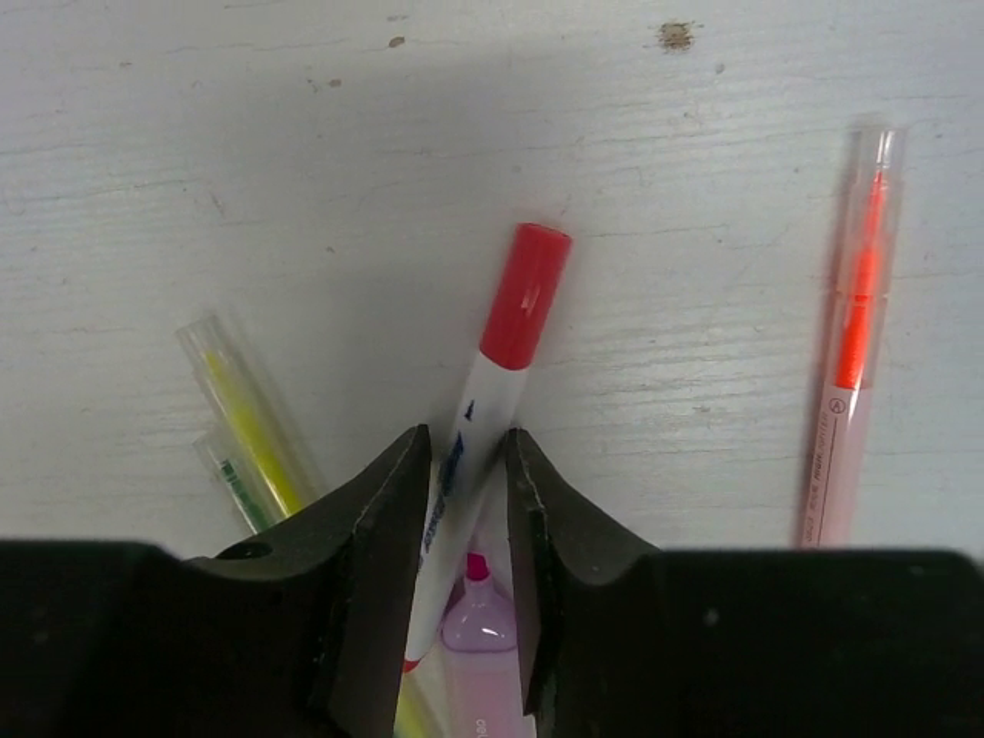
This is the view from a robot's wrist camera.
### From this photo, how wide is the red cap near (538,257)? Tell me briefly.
Somewhere near 0.012 meters.

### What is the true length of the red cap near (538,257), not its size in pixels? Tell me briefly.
0.032 meters, roughly.

